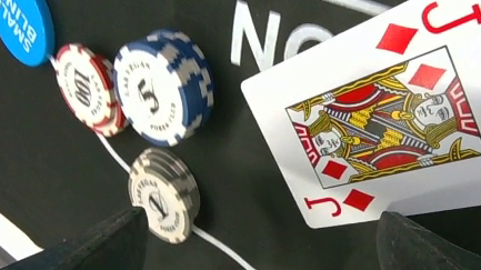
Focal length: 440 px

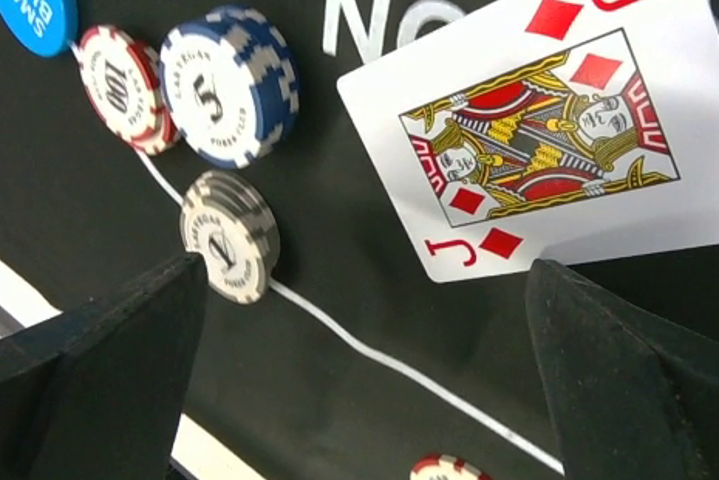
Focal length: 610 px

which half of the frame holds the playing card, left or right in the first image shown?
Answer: right
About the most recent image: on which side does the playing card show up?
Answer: right
